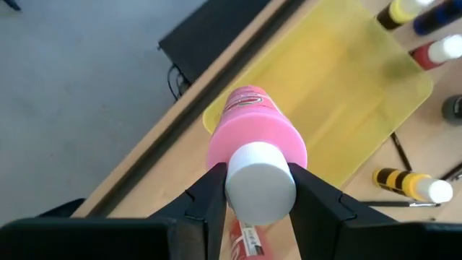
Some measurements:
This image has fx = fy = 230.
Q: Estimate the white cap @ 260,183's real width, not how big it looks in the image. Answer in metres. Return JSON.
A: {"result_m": 0.025}
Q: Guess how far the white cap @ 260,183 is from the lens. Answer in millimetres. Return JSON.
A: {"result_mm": 85}
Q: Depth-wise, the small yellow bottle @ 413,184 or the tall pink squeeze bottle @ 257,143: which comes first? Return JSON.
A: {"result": "tall pink squeeze bottle"}
